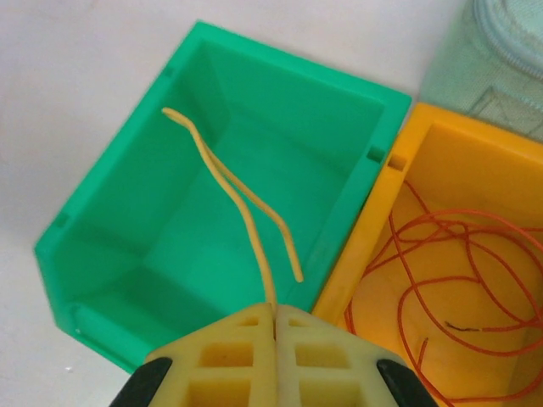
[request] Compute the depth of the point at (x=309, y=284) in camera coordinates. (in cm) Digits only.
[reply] 12.9
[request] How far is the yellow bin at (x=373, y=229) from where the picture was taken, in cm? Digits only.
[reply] 13.3
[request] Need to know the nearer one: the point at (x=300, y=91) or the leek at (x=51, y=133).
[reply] Not in view.
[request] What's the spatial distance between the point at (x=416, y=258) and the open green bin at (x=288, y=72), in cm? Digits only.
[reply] 13.0
